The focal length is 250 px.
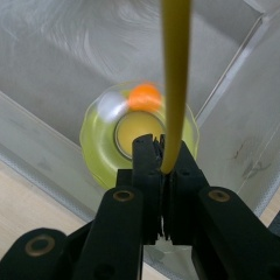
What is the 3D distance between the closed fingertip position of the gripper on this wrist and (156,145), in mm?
10

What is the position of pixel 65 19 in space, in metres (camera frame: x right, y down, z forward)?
(-0.091, -0.149, 0.309)

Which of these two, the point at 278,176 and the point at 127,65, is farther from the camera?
the point at 127,65

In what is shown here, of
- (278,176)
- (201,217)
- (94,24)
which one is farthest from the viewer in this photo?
(94,24)

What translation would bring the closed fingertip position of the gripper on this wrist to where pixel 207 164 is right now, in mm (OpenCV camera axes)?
(54, 16, 115)

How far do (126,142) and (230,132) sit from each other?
0.334 ft

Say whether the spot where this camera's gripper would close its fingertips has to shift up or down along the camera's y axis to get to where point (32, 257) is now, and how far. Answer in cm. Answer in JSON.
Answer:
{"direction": "down", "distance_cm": 1.8}

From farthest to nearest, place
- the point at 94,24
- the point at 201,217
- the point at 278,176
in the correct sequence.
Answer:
the point at 94,24 → the point at 278,176 → the point at 201,217

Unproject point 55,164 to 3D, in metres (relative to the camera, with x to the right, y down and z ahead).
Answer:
(-0.065, 0.018, 0.194)

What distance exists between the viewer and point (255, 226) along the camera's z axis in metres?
0.061

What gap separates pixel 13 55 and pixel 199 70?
231 mm

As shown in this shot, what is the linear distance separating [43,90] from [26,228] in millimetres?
177

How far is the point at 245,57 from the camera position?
1.036 feet

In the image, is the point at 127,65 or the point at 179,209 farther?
the point at 127,65

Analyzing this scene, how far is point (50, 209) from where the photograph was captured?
32.1 centimetres

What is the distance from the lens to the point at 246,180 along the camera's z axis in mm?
154

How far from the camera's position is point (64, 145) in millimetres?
309

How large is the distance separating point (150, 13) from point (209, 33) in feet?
0.251

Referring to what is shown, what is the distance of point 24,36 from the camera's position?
307 mm

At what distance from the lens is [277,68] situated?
20.8cm

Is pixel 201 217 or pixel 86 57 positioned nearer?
pixel 201 217

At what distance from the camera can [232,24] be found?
317 mm

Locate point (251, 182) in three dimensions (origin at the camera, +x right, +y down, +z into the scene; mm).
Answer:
(64, 24, 147)

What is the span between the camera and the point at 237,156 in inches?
7.18

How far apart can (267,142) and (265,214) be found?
216mm

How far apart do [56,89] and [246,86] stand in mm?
217

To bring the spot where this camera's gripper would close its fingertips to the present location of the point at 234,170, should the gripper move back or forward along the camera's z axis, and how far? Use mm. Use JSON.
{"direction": "forward", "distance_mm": 62}
